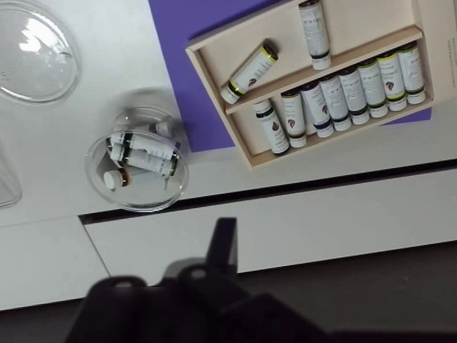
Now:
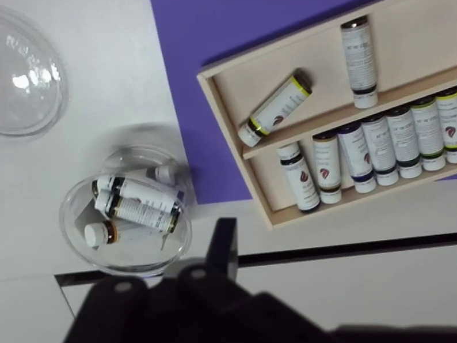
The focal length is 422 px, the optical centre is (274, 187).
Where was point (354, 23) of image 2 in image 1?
[309, 3]
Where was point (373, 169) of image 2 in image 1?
[330, 118]
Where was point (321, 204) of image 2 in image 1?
[290, 148]
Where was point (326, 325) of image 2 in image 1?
[301, 246]
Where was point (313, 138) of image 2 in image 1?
[281, 95]
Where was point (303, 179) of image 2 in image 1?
[274, 128]
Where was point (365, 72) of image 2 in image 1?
[319, 41]
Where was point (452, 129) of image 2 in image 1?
[391, 84]
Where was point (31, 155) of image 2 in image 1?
[54, 117]
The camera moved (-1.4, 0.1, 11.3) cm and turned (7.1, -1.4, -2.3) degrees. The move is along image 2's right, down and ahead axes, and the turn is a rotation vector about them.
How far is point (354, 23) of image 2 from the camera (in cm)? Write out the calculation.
Match in image 1: (309, 3)
Lens distortion: small
With the camera's turn undone = (309, 3) rotated by (-7.1, 1.4, 2.3) degrees = (324, 64)
Parallax in y = 64 - 23 = 41 px
Pixels from centre = 64 - 187 = -123 px
Depth = (focal length * move down - pixels from centre * move ahead) / parallax = (422 * 0.1 - (-123) * 11.3) / 41 = (42.2 - (-1389.9)) / 41 = 1432.1 / 41 = 34.9 cm
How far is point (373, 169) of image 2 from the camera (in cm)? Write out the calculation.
Match in image 1: (330, 118)
Lens distortion: small
With the camera's turn undone = (330, 118) rotated by (-7.1, 1.4, 2.3) degrees = (341, 173)
Parallax in x = 341 - 373 = -32 px
Pixels from centre = 341 - 274 = 67 px
Depth = (focal length * move right - pixels from centre * move ahead) / parallax = (422 * (-1.4) - 67 * 11.3) / (-32) = (-590.8 - 757.1) / (-32) = -1347.9 / (-32) = 42.1 cm
